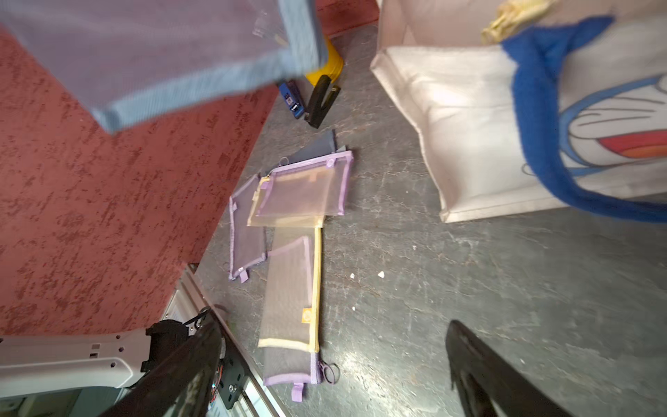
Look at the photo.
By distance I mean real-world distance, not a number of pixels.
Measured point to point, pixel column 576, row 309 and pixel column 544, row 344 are 4 centimetres apart.
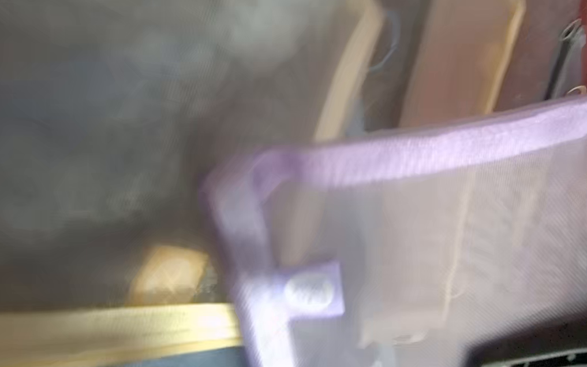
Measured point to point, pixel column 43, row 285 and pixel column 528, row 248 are 13 centimetres apart.
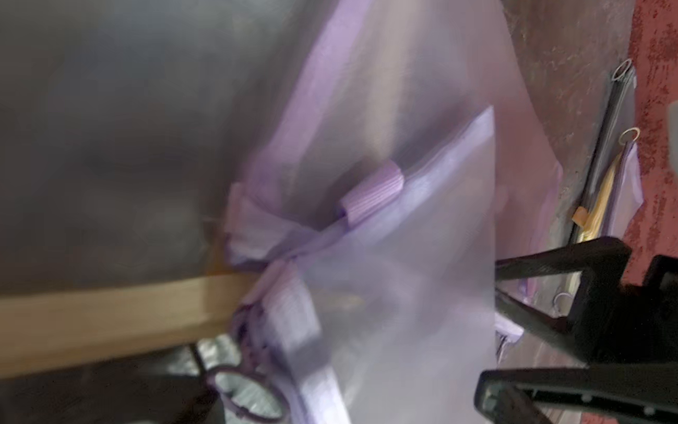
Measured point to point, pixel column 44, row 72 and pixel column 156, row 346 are 5 centimetres apart.
